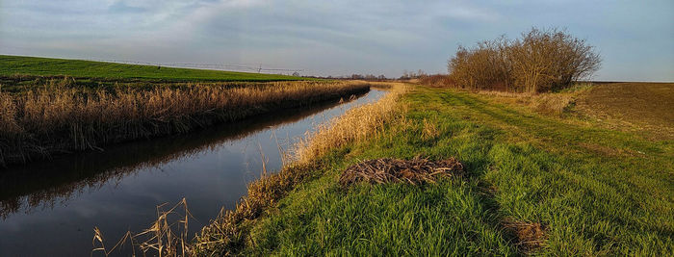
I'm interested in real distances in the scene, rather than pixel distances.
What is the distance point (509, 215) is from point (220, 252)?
3.37m

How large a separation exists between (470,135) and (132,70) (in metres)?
30.1

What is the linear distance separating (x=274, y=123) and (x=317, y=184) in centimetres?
1160

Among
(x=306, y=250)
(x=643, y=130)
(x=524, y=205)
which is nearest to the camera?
(x=306, y=250)

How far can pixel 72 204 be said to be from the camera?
6.03 m

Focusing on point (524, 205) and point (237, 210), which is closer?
point (524, 205)

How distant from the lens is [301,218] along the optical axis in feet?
12.2

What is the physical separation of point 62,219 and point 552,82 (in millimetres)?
32429

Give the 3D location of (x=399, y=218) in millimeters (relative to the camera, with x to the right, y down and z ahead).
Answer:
(667, 962, 3250)

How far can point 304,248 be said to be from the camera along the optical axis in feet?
9.59

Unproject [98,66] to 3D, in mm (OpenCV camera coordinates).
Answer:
(-21628, -5593, 27453)

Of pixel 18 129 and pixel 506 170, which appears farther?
pixel 18 129

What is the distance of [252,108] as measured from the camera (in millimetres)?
17547

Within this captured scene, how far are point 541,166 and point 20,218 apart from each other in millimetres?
9085

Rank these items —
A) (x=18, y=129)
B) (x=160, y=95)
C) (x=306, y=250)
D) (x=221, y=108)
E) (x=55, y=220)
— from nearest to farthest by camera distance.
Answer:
(x=306, y=250), (x=55, y=220), (x=18, y=129), (x=160, y=95), (x=221, y=108)

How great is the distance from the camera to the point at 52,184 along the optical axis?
6938 millimetres

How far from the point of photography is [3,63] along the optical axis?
22688 mm

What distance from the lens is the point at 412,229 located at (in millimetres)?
3002

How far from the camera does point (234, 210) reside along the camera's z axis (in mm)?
5559

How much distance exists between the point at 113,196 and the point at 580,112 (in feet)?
59.4

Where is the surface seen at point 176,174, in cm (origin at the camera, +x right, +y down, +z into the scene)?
(-423, 122, 798)

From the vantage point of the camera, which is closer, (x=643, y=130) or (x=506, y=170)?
(x=506, y=170)

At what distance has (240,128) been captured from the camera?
14469 mm
